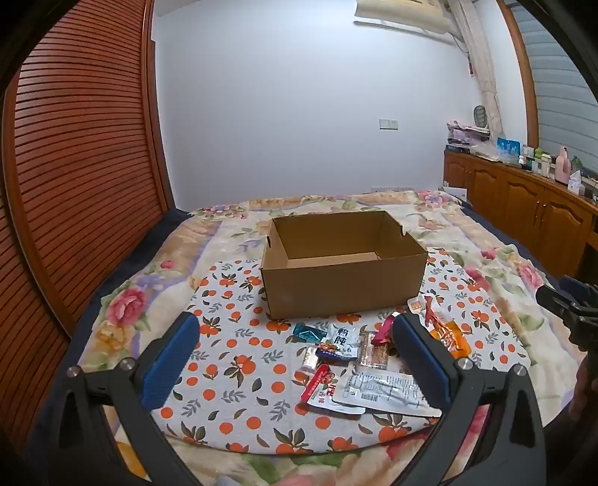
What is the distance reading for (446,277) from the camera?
0.49 metres

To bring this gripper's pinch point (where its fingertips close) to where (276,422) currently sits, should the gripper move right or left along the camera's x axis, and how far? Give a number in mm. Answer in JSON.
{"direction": "left", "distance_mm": 29}

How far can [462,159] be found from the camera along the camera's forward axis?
146.0cm

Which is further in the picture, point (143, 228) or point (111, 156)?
point (143, 228)

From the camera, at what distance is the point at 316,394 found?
10.80 inches

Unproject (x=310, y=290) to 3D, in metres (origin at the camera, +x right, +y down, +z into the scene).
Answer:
(0.025, 0.075, 0.403)

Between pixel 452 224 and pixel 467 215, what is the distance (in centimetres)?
18.2

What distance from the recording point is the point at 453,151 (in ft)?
5.22

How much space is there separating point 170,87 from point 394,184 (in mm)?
2209

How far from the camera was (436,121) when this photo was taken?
158.4 cm

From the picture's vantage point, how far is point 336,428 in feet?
0.77

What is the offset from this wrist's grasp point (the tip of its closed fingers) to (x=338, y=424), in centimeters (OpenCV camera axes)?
(5.7, 20.5, 11.1)

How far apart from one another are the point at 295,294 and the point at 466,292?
40.7 centimetres

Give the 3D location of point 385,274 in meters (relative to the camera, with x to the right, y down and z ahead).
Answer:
(0.160, 0.048, 0.393)

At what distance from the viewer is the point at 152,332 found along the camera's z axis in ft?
1.28

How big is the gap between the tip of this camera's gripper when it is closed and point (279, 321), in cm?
32.7

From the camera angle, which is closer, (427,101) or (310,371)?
(310,371)

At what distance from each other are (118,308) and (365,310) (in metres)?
0.55

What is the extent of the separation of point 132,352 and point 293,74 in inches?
77.81

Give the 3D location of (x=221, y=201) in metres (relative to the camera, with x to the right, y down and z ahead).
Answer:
(-0.670, -0.420, 1.950)

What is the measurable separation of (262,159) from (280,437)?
1.87m

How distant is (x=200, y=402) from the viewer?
0.27 meters

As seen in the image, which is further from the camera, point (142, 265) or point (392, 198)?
point (392, 198)

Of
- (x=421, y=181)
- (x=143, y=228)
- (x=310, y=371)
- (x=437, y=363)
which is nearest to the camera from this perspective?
(x=437, y=363)

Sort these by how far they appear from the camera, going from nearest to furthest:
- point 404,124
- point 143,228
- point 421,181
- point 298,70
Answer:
point 143,228 → point 298,70 → point 404,124 → point 421,181

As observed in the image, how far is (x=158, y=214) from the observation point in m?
0.89

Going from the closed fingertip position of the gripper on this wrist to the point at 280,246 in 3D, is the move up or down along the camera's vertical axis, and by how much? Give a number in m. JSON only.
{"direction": "up", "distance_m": 0.040}
